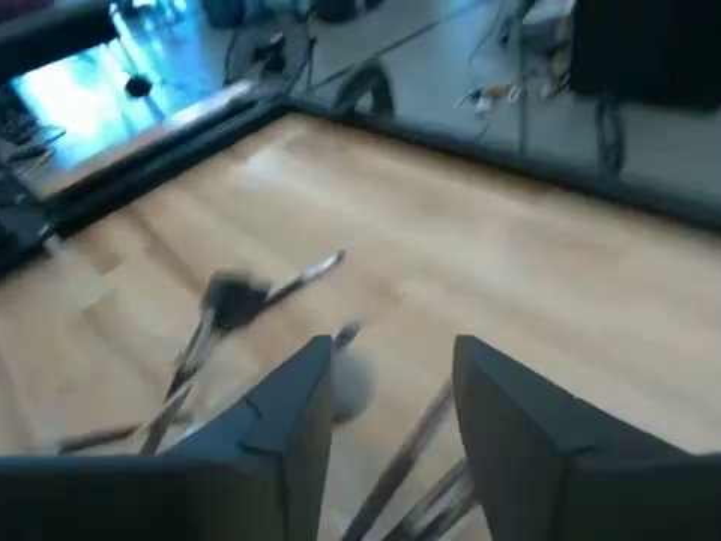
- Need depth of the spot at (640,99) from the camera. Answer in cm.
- Estimated at 208.7 centimetres.
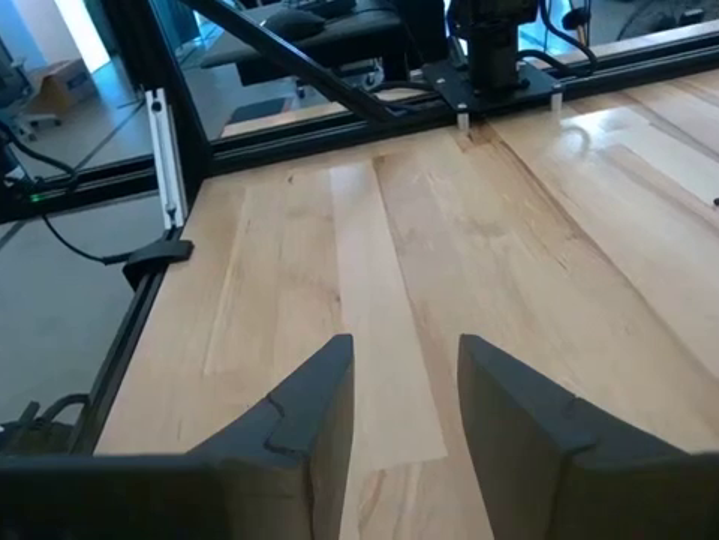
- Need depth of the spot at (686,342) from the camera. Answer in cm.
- Estimated at 25.8 centimetres.
